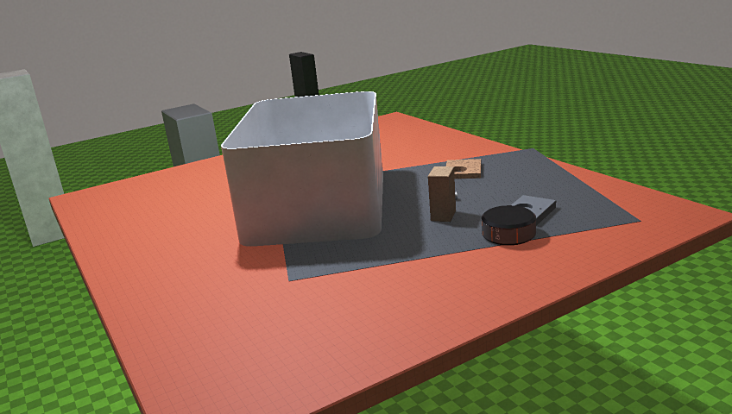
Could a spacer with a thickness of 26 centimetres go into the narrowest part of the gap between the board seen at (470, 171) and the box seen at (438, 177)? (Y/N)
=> N.
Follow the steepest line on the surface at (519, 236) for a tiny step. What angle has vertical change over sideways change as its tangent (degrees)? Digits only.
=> 90
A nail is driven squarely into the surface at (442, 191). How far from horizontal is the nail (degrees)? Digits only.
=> 0
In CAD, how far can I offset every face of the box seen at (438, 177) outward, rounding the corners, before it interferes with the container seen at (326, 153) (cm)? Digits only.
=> 8
